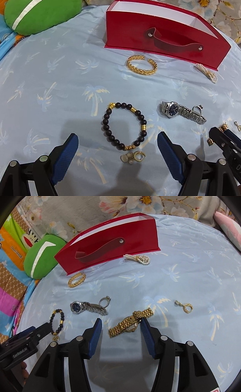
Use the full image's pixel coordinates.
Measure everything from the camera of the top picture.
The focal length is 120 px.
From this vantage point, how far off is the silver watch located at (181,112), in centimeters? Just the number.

17.1

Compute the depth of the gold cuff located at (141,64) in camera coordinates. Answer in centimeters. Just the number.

23.2

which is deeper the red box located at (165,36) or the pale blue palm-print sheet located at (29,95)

red box

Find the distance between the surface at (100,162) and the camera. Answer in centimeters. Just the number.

12.9

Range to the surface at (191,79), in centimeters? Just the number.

22.0

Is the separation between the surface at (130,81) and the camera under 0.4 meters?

yes

